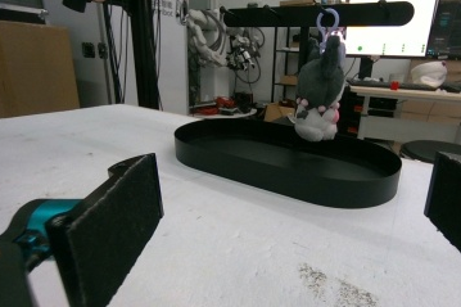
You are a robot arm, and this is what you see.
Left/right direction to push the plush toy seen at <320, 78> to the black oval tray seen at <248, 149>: left.
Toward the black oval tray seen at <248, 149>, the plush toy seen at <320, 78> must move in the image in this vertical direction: down.
